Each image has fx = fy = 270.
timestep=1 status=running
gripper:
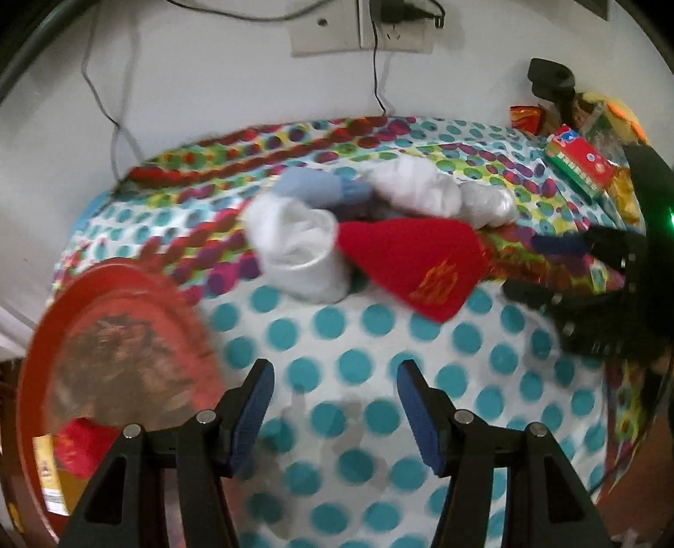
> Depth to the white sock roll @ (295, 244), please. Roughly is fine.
It's about 148 millimeters away.
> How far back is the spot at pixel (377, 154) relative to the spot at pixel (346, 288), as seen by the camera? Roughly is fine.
104 millimeters behind.
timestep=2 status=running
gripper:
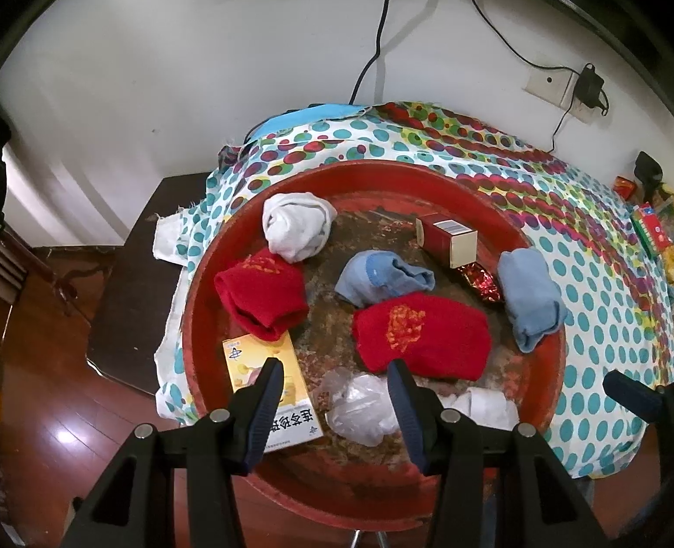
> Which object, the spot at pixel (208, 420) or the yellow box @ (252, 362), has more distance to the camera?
Probably the yellow box @ (252, 362).
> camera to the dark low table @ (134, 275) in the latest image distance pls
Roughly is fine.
412 millimeters or so.
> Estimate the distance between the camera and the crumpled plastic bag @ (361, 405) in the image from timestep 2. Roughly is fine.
Somewhere near 152 millimeters.
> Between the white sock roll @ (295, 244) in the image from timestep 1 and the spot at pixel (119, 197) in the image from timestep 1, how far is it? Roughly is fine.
The distance is about 303 millimeters.
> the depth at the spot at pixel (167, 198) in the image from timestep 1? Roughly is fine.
Close to 276 millimeters.
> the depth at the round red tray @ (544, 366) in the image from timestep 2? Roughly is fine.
Estimated at 171 millimeters.
